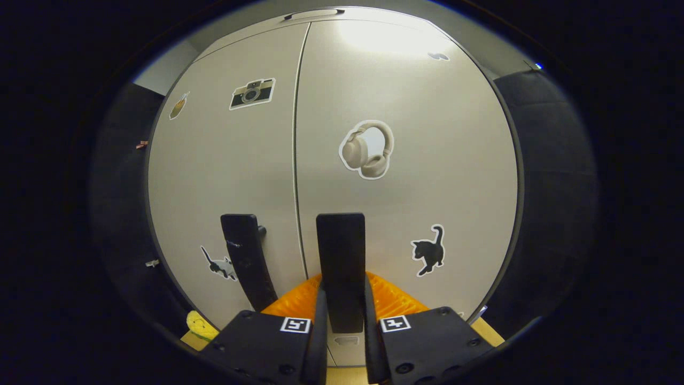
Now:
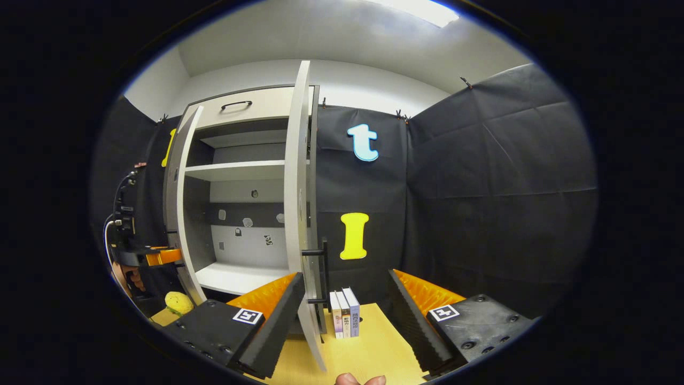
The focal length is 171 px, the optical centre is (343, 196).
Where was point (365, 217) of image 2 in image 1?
hidden
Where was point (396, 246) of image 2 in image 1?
hidden
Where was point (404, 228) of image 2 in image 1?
hidden
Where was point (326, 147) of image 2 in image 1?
hidden
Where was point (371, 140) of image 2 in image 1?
hidden
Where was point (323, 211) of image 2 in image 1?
hidden
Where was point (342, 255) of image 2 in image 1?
hidden
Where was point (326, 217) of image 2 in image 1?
hidden
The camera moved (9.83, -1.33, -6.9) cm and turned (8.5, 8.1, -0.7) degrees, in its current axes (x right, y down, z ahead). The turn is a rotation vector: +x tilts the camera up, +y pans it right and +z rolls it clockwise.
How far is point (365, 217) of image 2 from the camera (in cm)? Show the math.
In image 1: hidden, so can't triangulate
Depth: about 31.1 cm
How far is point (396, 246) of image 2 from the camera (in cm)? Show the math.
In image 1: hidden, so can't triangulate
Depth: about 32.4 cm
